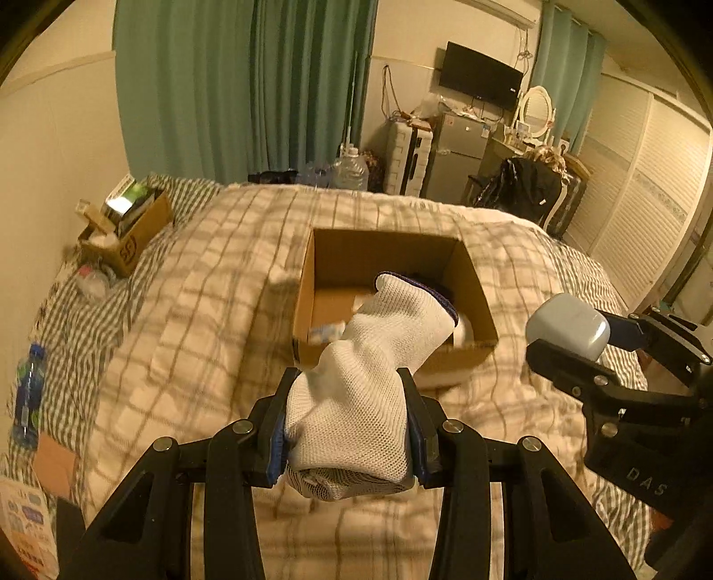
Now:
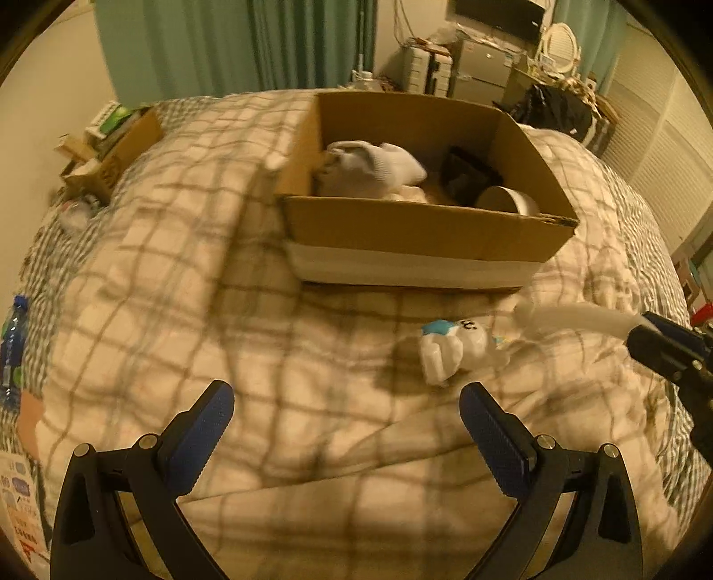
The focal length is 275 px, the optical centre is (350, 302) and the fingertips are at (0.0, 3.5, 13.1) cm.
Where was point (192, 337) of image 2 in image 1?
[221, 418]
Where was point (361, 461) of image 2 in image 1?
[342, 503]
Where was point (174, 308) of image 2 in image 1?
[208, 398]
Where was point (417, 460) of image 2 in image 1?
[379, 501]
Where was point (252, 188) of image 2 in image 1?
[259, 300]
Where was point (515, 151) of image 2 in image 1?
[463, 275]
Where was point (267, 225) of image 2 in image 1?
[273, 335]
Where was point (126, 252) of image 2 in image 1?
[164, 348]
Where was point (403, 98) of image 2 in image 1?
[378, 233]
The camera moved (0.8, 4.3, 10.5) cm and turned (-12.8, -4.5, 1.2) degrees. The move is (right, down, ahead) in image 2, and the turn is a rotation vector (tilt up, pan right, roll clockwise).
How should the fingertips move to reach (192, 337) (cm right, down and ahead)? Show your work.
In image 1: (221, 418)
Lens distortion: large, but it has little effect on this depth
With the camera's turn undone = (221, 418) rotated by (12.8, 4.5, -1.2) degrees = (255, 351)
Shift in x = 255 − 192 = 63 px
Pixels from centre = 255 − 350 = -95 px
Depth = (focal length × move right − pixels from centre × move ahead) ÷ shift = (275 × 0.8 − (-95) × 10.5) ÷ 63 = (220 − (-997.5)) ÷ 63 = 1217.5 ÷ 63 = 19.3 cm
Right of the camera ≈ -12.7 cm
Down from the camera ≈ 2.8 cm
Offset = (right, down, depth) − fingertips = (-12.7, 2.8, 19.3) − (0.0, 3.5, 13.1) = (-12.7, -0.7, 6.2) cm
Between the fingers? no
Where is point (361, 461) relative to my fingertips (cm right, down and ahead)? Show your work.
In image 1: (342, 503)
Lens distortion: too large to triangulate
Depth by eye ≈ 15.9 cm
Right of the camera ≈ 0.7 cm
Down from the camera ≈ 10.4 cm
Offset = (right, down, depth) − fingertips = (0.7, 10.4, 15.9) − (0.0, 3.5, 13.1) = (0.7, 6.9, 2.8) cm
Between the fingers? no
